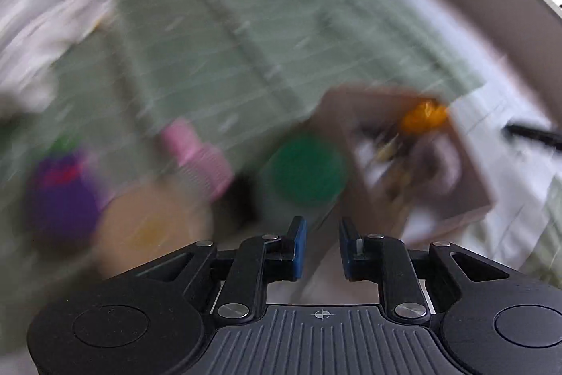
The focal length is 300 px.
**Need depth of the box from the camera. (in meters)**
0.383 metres.

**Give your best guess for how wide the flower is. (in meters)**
0.041 metres.

